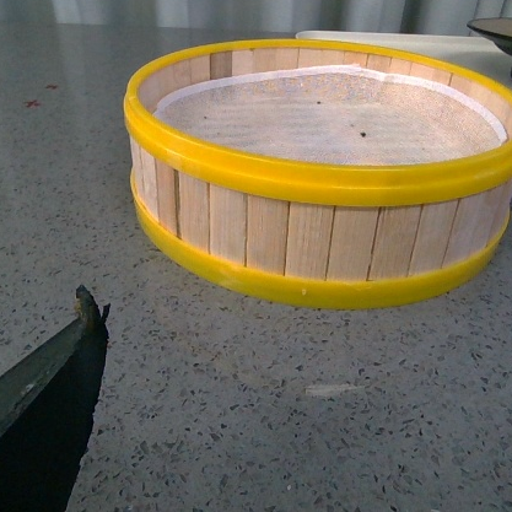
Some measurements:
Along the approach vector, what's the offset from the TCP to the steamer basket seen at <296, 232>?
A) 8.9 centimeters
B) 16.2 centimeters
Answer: A) 8.9 centimeters
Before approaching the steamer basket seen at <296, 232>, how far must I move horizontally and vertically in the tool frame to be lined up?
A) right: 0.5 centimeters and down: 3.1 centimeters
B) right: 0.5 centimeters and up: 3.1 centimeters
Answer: A) right: 0.5 centimeters and down: 3.1 centimeters
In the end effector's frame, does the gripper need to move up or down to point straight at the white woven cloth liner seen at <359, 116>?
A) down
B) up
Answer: A) down
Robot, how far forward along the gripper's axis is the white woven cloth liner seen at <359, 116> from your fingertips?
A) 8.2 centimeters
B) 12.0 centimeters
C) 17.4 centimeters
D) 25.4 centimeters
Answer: D) 25.4 centimeters
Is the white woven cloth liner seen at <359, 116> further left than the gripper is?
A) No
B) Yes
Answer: A) No
